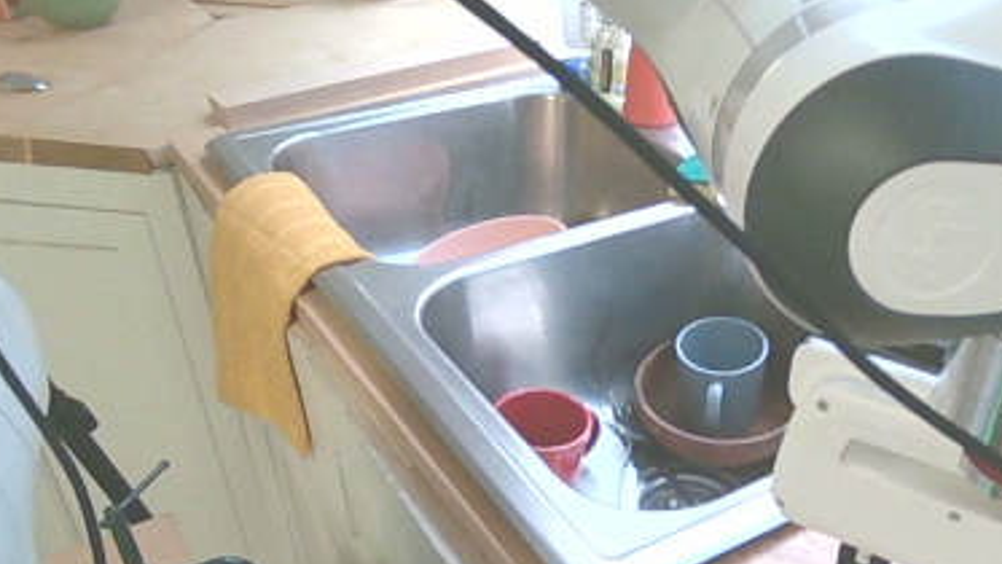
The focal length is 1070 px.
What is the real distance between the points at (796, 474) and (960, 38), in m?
0.206
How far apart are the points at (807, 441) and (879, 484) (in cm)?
3.3
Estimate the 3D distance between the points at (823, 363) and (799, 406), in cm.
2.0
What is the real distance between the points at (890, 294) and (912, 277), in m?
0.007
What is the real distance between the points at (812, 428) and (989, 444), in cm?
8.1
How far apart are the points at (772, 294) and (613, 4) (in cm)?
13.1
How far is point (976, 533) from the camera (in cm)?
41.2
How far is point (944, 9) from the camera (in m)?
0.289
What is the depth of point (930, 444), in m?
0.405
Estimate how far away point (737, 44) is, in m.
0.340
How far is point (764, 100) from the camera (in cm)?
29.8
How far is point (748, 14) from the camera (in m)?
0.347
